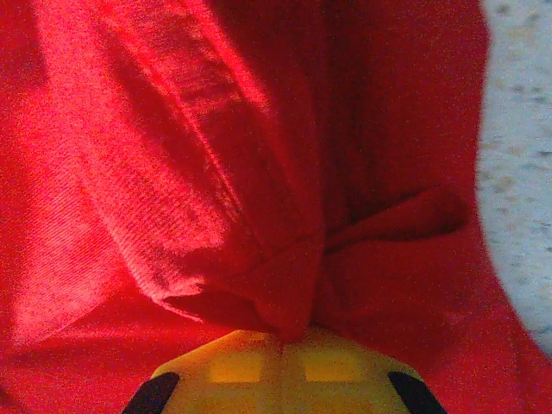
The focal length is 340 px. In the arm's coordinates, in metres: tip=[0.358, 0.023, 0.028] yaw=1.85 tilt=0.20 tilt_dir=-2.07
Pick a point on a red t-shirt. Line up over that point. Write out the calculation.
Red t-shirt: pixel (216, 172)
Spot straight below the gripper: (286, 314)
Offset right in the picture ≈ -0.015 m
Offset up in the picture ≈ 0.046 m
Picture right, in the arm's axes = (cos(yaw), sin(yaw)) = (cos(1.85), sin(1.85)) = (-0.276, 0.961)
Picture up, in the arm's axes = (-sin(yaw), cos(yaw)) = (-0.961, -0.276)
Move = offset right × picture right + offset up × picture up = -0.015 × (-0.276, 0.961) + 0.046 × (-0.961, -0.276) = (-0.040, -0.027) m
New position = tip + move = (0.358, 0.023) + (-0.040, -0.027) = (0.318, -0.004) m
Distance to move = √((-0.040)² + (-0.027)²) = 0.048 m
Lined up to begin with (within 0.02 m)? 0.048 ≥ 0.02, so no
